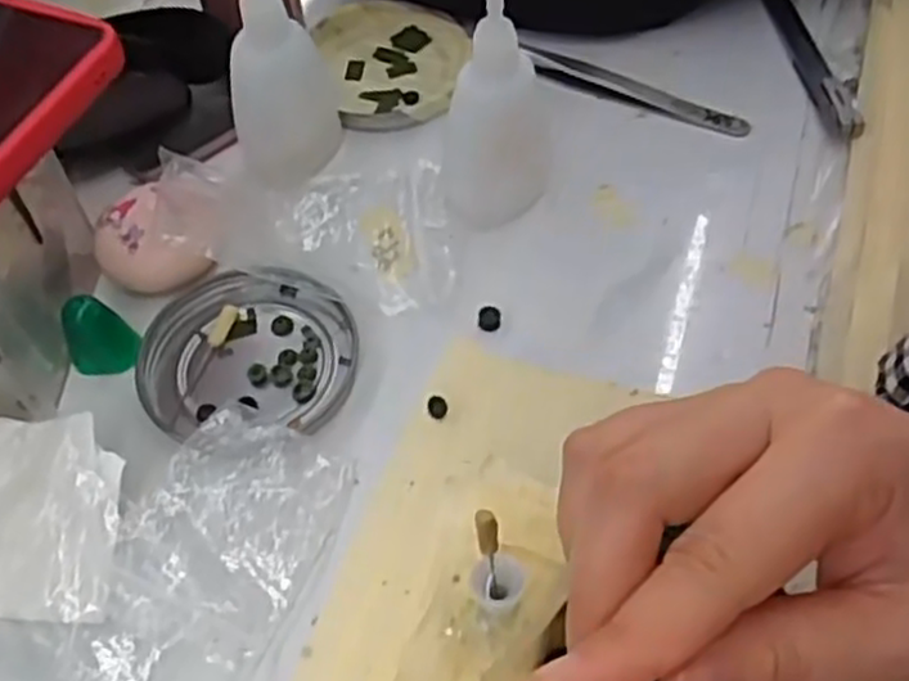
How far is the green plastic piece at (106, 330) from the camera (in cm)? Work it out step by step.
Edge pixels: (93, 296), (93, 376)
Physical span ≈ 3.0 cm
Span in pixels = 376 - 296 = 80 px
Focal length ≈ 920 px
Depth = focal length * physical span / span in pixels = 920 * 3.0 / 80 = 34.5 cm
